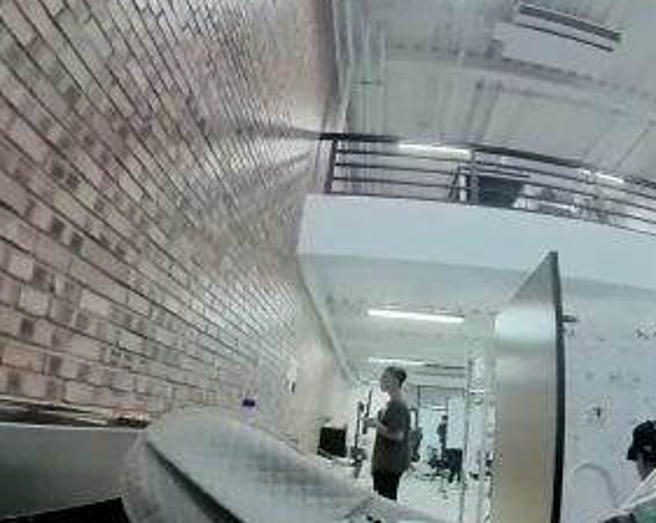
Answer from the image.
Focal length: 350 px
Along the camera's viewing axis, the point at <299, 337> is 3.5 metres out.
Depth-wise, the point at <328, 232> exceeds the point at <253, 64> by 1.3 metres.
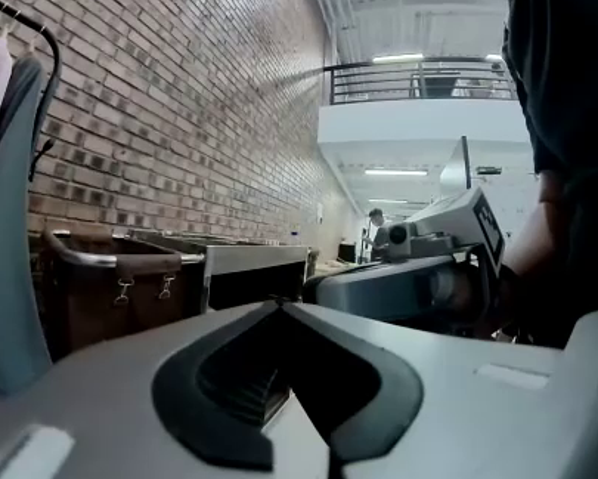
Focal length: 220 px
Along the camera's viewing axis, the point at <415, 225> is 0.2 metres out.
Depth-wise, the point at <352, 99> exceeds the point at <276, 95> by 1.4 metres.
